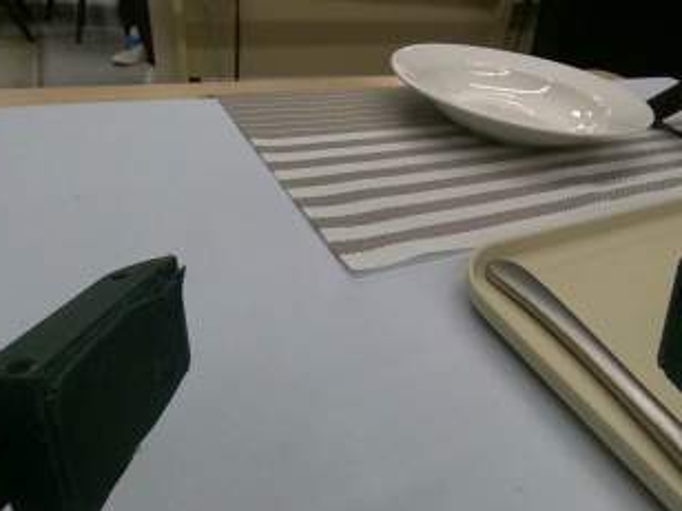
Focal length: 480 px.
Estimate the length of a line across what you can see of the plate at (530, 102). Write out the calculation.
Actual span: about 18.6 cm
Edges: (400, 76), (647, 125)
Span in pixels = sqrt((647 - 400)^2 + (125 - 76)^2) = 252 px
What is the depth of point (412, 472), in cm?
14.8
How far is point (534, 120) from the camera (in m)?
0.419
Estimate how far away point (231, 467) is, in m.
0.143
